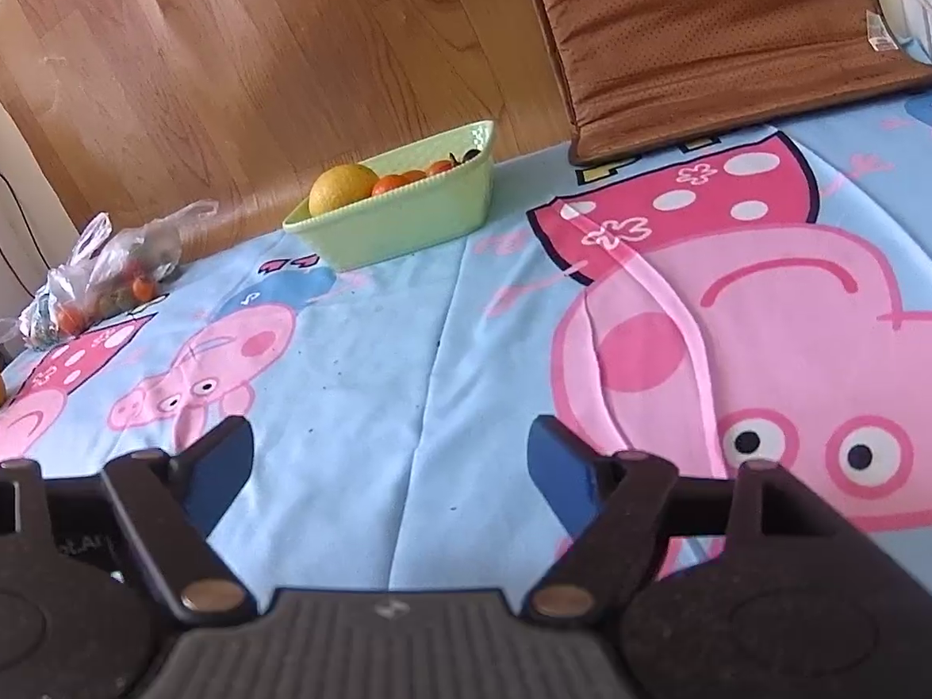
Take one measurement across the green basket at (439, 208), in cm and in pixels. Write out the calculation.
True span ≈ 12.5 cm
Opposite edges: (299, 237), (493, 169)
Span in pixels = sqrt((493 - 299)^2 + (237 - 169)^2) = 206 px
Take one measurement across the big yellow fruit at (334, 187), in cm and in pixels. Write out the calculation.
True span ≈ 4.7 cm
Opposite edges: (308, 197), (375, 173)
Span in pixels = sqrt((375 - 308)^2 + (197 - 173)^2) = 71 px
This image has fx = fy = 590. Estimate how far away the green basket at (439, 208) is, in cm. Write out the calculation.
Depth = focal length * true span / span in pixels = 590 * 12.5 / 206 = 35.8 cm
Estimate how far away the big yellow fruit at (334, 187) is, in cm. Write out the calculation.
Depth = focal length * true span / span in pixels = 590 * 4.7 / 71 = 39.1 cm
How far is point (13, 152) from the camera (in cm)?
63.7
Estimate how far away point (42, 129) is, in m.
0.605
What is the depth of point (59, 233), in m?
0.687
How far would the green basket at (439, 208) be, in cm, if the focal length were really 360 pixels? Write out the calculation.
Depth = focal length * true span / span in pixels = 360 * 12.5 / 206 = 21.8 cm
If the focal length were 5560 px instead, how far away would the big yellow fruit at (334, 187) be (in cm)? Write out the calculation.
Depth = focal length * true span / span in pixels = 5560 * 4.7 / 71 = 368.1 cm
